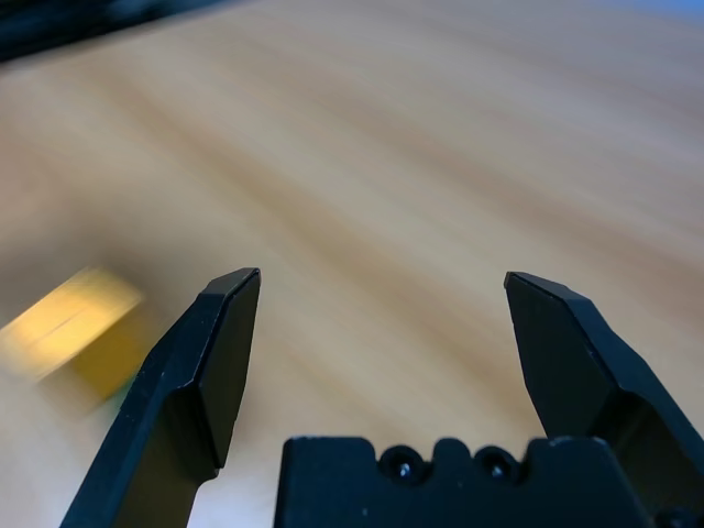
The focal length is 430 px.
### In the actual world, point (611, 262) is how far from point (629, 447)? Give it in cm. Number only.
32.8

### which one closer to camera, point (66, 164) or point (252, 88)?
point (66, 164)

### How far off is point (217, 337) from whoever took this picture? Give it in cm. Number only.
9.2

### What is the depth value of point (629, 447)? Give it in cm. Number only.
8.0

